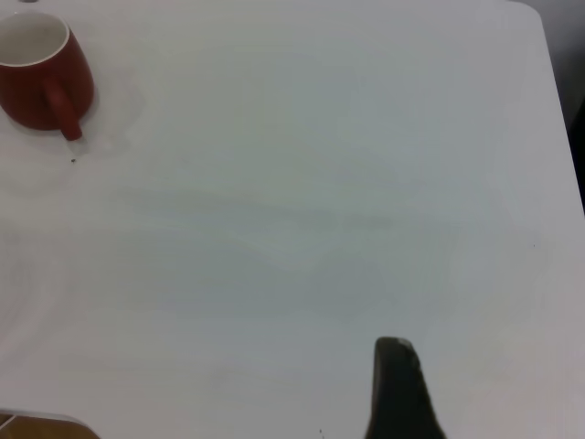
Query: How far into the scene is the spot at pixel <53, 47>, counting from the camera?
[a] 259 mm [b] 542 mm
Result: [b]
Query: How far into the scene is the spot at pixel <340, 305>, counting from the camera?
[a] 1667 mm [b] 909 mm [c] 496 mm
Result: [c]
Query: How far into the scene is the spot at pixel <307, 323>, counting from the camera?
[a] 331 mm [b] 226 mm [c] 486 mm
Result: [c]
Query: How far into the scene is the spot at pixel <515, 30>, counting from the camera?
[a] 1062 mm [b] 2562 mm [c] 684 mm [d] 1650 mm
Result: [c]
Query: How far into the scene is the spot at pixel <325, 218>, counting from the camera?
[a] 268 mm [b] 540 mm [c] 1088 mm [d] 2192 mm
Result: [b]
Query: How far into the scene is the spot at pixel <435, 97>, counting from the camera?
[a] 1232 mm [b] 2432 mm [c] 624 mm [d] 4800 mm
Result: [c]
